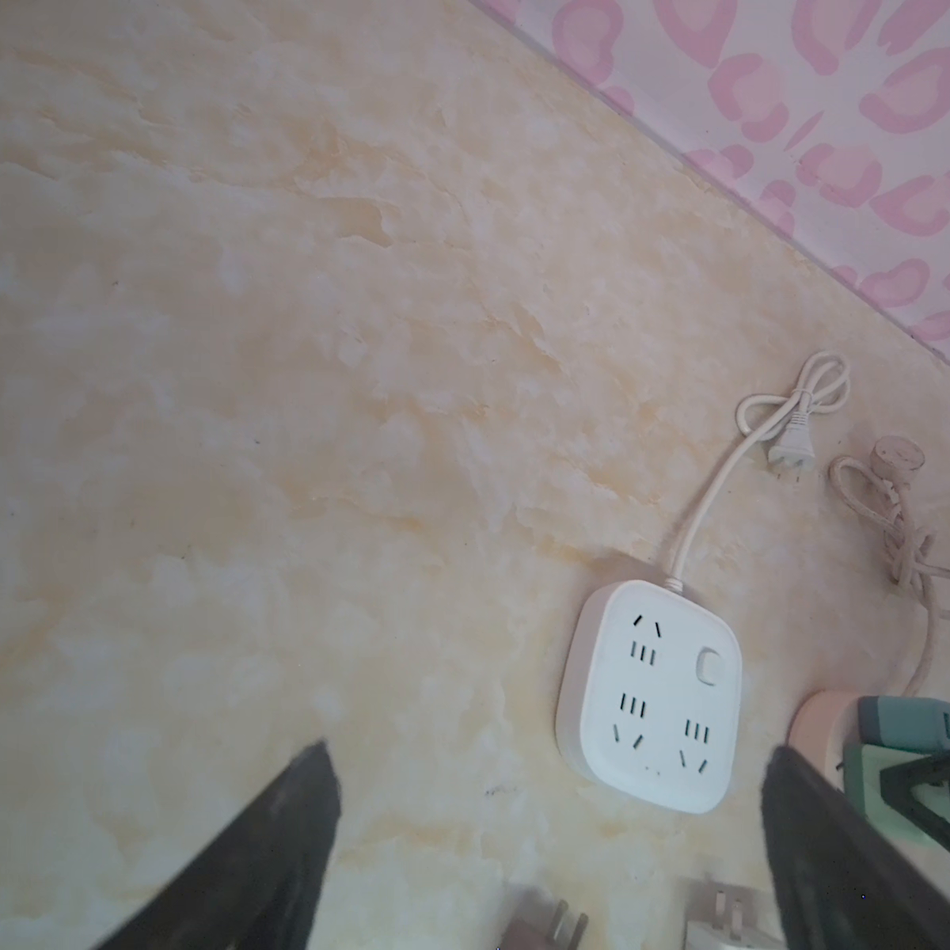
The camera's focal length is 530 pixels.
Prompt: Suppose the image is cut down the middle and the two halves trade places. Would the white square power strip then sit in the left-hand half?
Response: yes

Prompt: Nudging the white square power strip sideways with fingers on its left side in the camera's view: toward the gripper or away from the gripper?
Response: away from the gripper

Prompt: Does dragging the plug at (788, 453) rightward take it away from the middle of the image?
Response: yes

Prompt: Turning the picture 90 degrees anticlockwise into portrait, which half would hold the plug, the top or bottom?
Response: top

